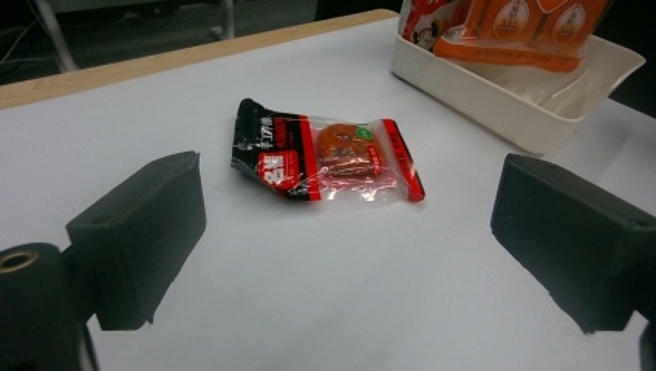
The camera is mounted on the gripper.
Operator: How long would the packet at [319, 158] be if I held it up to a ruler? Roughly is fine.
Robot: 0.15 m
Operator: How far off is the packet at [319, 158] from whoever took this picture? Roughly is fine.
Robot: 0.28 m
